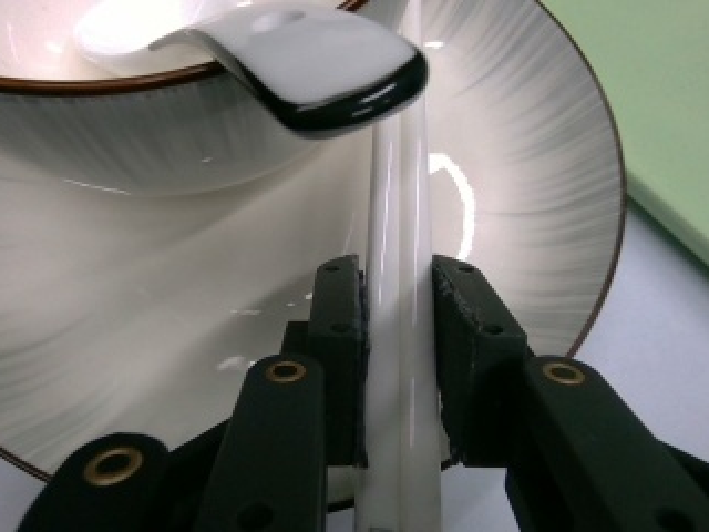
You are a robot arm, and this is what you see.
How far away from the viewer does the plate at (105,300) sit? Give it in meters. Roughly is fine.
It's roughly 0.12 m from the lens.

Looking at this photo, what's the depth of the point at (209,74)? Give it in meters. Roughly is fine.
Maybe 0.07 m.

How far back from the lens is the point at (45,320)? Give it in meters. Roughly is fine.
Looks like 0.11 m.

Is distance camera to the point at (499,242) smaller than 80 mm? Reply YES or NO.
NO

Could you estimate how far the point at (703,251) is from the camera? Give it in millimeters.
Around 143 mm.

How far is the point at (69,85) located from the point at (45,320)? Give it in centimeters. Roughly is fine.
Best guess: 7 cm.

